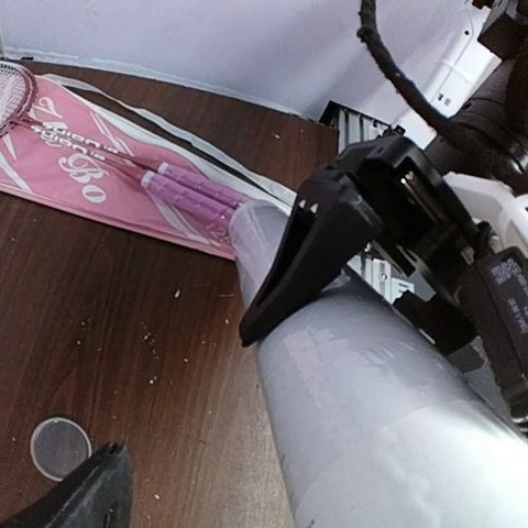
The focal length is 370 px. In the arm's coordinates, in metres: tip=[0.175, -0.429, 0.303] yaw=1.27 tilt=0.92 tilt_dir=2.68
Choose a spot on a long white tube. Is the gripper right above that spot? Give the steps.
Long white tube: at (387, 442)
Where the gripper would land: (197, 456)
Offset right in the picture ≈ 0.020 m
Offset up in the picture ≈ 0.005 m
Picture right, in the arm's axes = (cos(yaw), sin(yaw)) = (cos(1.27), sin(1.27)) = (0.296, 0.955)
Picture up, in the arm's axes = (-sin(yaw), cos(yaw)) = (-0.955, 0.296)
Move = offset right × picture right + offset up × picture up = 0.020 × (0.296, 0.955) + 0.005 × (-0.955, 0.296) = (0.001, 0.021) m
Goal = tip + move = (0.175, -0.429) + (0.001, 0.021) = (0.176, -0.408) m
Length of the move = √(0.001² + 0.021²) = 0.021 m
Lined up (within 0.02 m)? 0.021 ≥ 0.02, so no
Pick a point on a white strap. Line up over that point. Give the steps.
White strap: at (272, 187)
Where the gripper would land: (197, 456)
Offset right in the picture ≈ 0.078 m
Offset up in the picture ≈ 0.348 m
Picture right, in the arm's axes = (cos(yaw), sin(yaw)) = (cos(1.27), sin(1.27)) = (0.296, 0.955)
Picture up, in the arm's axes = (-sin(yaw), cos(yaw)) = (-0.955, 0.296)
Move = offset right × picture right + offset up × picture up = 0.078 × (0.296, 0.955) + 0.348 × (-0.955, 0.296) = (-0.309, 0.177) m
Goal = tip + move = (0.175, -0.429) + (-0.309, 0.177) = (-0.134, -0.252) m
Length of the move = √((-0.309)² + 0.177²) = 0.356 m
Lined up before the move (within 0.02 m)? 0.356 ≥ 0.02, so no
